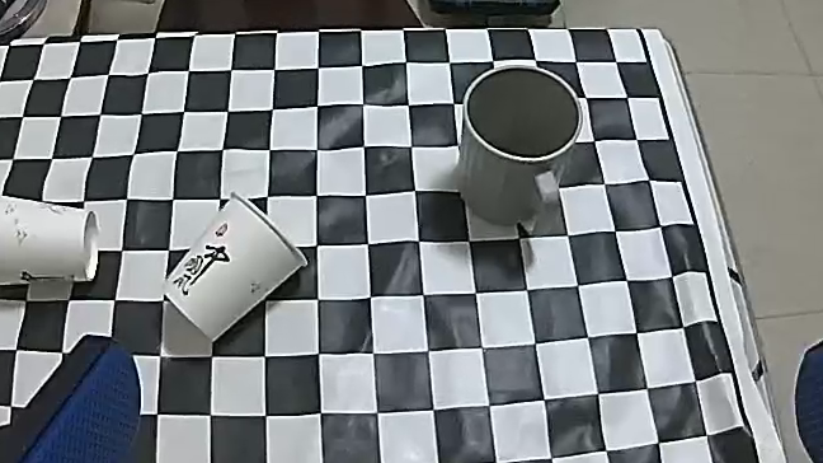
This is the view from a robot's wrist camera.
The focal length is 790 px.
Swinging the camera left or right: which one points it more at the white paper cup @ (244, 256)?

Left.

Could the gripper sweep through the whole left half of the photo and hit the white paper cup?

Yes.

